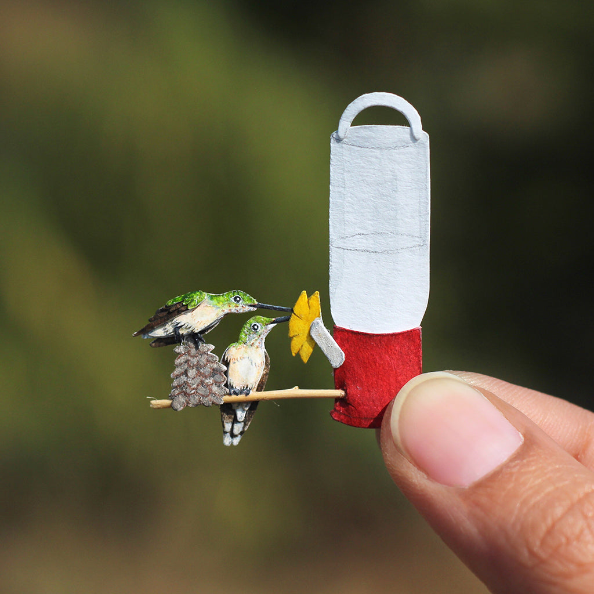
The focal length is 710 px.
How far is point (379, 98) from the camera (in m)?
0.085
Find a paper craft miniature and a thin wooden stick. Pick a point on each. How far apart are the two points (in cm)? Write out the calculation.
Paper craft miniature: pixel (355, 288), depth: about 8.9 cm
Thin wooden stick: pixel (268, 395), depth: about 8.9 cm
Offset in the image plane: about 1.8 cm
Depth offset = 8.9 - 8.9 = 0.0 cm
Distance = sqrt(offset in the image plane^2 + depth offset^2) = sqrt(1.8^2 + 0.0^2) = 1.8 cm
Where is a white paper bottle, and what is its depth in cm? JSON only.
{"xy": [379, 221], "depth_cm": 8.7}
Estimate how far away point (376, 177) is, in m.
0.087
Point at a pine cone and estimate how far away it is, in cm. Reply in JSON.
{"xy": [196, 376], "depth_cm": 8.8}
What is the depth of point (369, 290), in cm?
8.8
